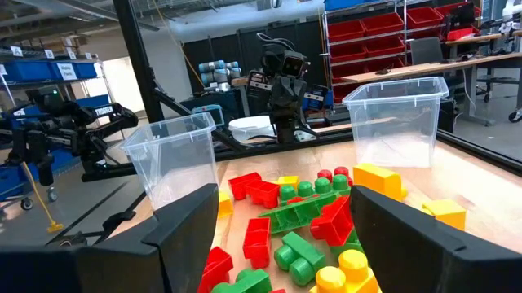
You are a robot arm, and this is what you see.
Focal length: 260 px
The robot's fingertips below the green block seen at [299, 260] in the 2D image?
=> No
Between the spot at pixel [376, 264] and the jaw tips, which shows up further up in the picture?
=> The jaw tips
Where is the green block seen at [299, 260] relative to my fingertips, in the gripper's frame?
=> Right by 3.2 cm / down by 17.1 cm / forward by 14.2 cm
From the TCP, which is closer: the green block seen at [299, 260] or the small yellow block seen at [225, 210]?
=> The green block
